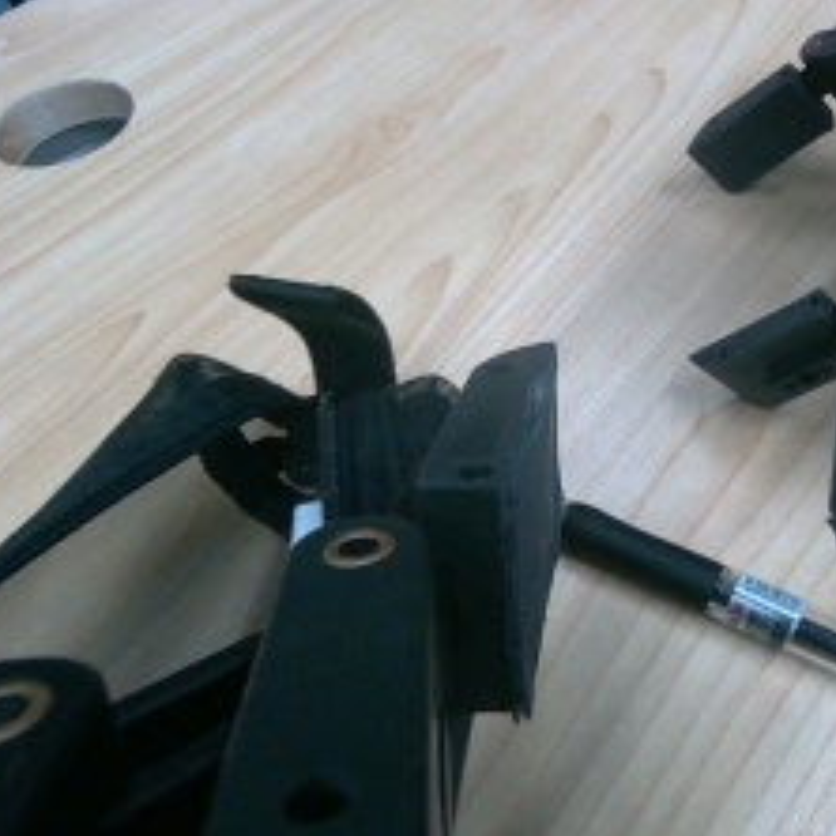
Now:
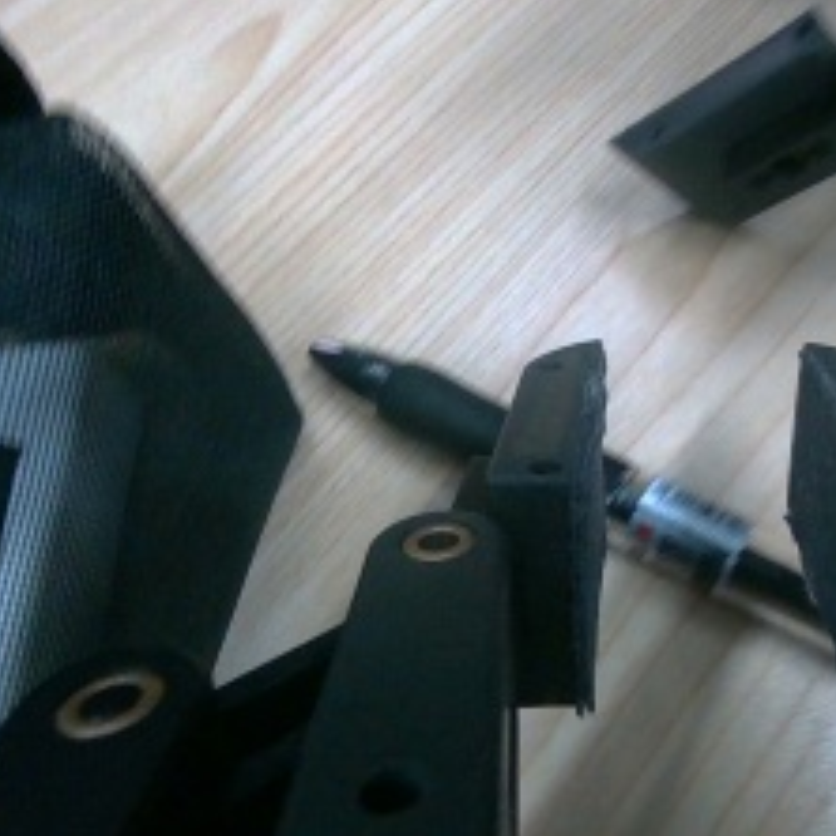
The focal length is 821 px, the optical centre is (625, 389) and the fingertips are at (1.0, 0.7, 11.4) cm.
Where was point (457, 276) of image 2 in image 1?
[595, 441]
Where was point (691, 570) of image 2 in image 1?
[768, 633]
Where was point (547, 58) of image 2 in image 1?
[639, 286]
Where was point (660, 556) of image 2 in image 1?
[748, 625]
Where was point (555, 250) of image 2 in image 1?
[657, 423]
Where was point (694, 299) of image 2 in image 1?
[754, 455]
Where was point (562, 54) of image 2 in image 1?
[649, 284]
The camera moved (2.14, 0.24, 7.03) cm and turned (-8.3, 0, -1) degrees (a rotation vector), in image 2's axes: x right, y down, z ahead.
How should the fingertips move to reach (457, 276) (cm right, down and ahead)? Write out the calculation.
Same point in image 1: (595, 441)
Lens distortion: small
Without the rotation = (595, 441) rotated by (8.3, 0, 1) degrees = (595, 321)
Shift in x = 595 - 457 = 138 px
Pixels from centre = 595 - 625 = -30 px
Depth = (focal length · move right - pixels from centre · move ahead) / shift = (821 · 2.14 - (-30) · 7.03) / 138 = (1756.94 - (-210.9)) / 138 = 1967.84 / 138 = 14.3 cm
Right of the camera = (x - centre x) · depth / focal length = (457 - 625) · 14.3 / 821 = -2.9 cm
Down from the camera = (y - centre y) · depth / focal length = (276 - 389) · 14.3 / 821 = -2.0 cm
Offset = (right, down, depth) - fingertips = (-2.9, -2.0, 14.3) - (1.0, 0.7, 11.4) = (-3.9, -2.7, 2.9) cm
Between the fingers? no
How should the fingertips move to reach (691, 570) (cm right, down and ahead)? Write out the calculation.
Same point in image 1: (768, 633)
Lens distortion: small
Without the rotation = (768, 633) rotated by (8.3, 0, 1) degrees = (760, 510)
Shift in x = 760 - 691 = 69 px
Pixels from centre = 760 - 625 = 135 px
Depth = (focal length · move right - pixels from centre · move ahead) / shift = (821 · 2.14 - 135 · 7.03) / 69 = (1756.94 - 949.05) / 69 = 807.89 / 69 = 11.7 cm
Right of the camera = (x - centre x) · depth / focal length = (691 - 625) · 11.7 / 821 = 0.9 cm
Down from the camera = (y - centre y) · depth / focal length = (570 - 389) · 11.7 / 821 = 2.6 cm
Offset = (right, down, depth) - fingertips = (0.9, 2.6, 11.7) - (1.0, 0.7, 11.4) = (-0.1, 1.9, 0.3) cm
Between the fingers? no
